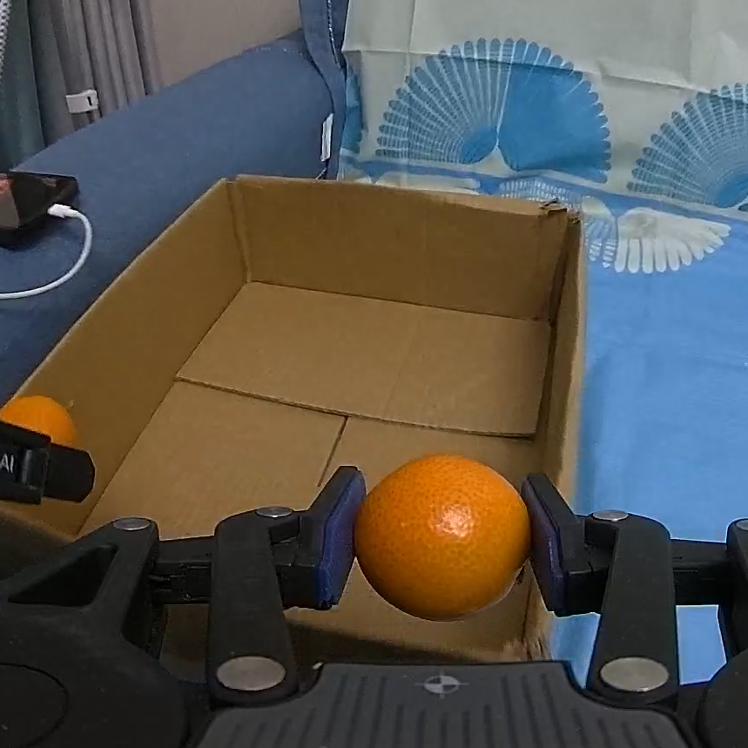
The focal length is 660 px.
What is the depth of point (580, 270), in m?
0.397
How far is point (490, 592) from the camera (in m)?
0.114
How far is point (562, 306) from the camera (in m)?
0.448
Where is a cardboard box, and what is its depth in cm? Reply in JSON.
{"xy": [302, 327], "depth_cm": 50.8}
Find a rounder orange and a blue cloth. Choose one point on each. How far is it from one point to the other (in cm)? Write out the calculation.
Rounder orange: pixel (442, 536), depth: about 11.3 cm
Blue cloth: pixel (254, 111), depth: about 61.9 cm
Gap across the image: about 32.4 cm
Depth gap = 61.9 - 11.3 = 50.6 cm
Straight-line distance = sqrt(gap across the image^2 + depth gap^2) = sqrt(32.4^2 + 50.6^2) = 60.1 cm
